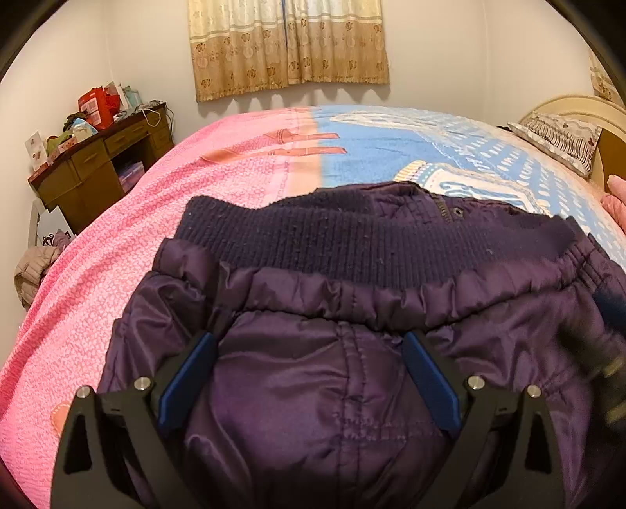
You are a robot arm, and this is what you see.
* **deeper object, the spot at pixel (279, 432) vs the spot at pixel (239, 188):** spot at pixel (239, 188)
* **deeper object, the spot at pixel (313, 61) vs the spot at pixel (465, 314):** spot at pixel (313, 61)
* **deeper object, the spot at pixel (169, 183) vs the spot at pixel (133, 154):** spot at pixel (133, 154)
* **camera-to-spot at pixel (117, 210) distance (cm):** 25.2
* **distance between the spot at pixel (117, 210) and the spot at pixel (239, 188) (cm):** 18.5
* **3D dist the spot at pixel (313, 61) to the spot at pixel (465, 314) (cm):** 168.2
